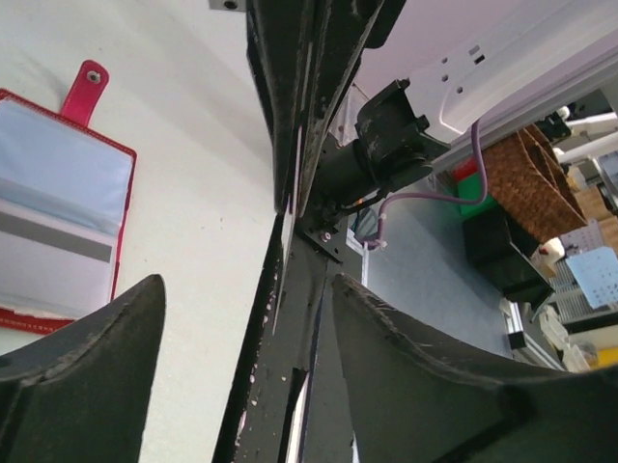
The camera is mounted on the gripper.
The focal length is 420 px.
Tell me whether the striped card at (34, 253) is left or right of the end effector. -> Left
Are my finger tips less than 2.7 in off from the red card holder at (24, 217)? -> No
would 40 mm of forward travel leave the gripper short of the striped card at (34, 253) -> Yes
